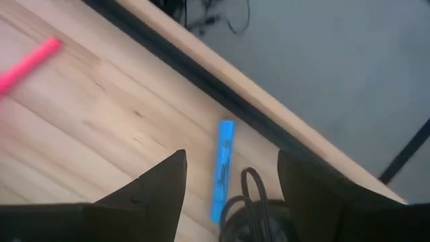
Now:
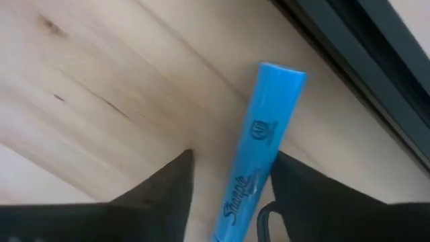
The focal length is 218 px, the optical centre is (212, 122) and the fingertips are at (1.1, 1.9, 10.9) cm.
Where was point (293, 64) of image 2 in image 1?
[227, 117]
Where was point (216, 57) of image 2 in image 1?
[198, 119]
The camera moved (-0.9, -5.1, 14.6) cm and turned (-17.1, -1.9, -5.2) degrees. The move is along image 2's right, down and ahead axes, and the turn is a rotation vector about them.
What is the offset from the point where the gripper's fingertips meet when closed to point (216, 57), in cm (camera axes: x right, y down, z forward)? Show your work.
In image 1: (198, 119)
Lens distortion: small, but there's too little parallax to triangulate reliably
Estimated depth ≈ 9.1 cm
Right of the camera = (x − centre x) × depth ÷ focal length = (216 − 212) × 9.1 ÷ 218 = 0.2 cm
Down from the camera = (y − centre y) × depth ÷ focal length = (57 − 122) × 9.1 ÷ 218 = -2.7 cm
From the fingertips = (right, down, depth) − fingertips = (0.2, -2.7, 9.1) − (1.1, 1.9, 10.9) = (-0.9, -4.6, -1.8) cm
Between the fingers? no
